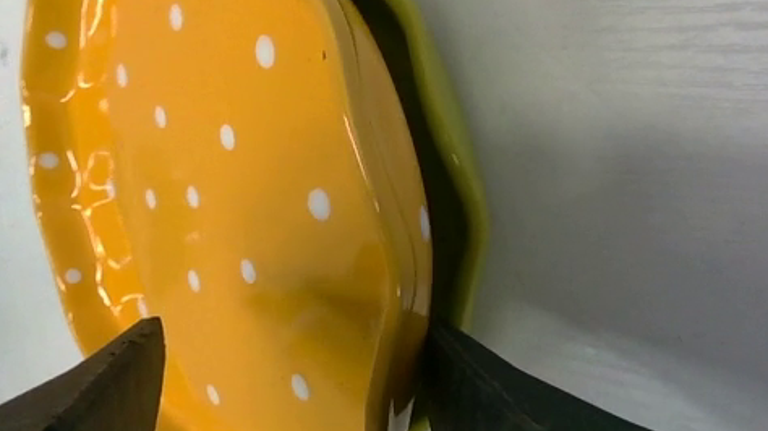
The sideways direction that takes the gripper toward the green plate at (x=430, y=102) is right.
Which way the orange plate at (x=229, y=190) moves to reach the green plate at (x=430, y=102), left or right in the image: right.
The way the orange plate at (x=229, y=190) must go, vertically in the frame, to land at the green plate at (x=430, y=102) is up.
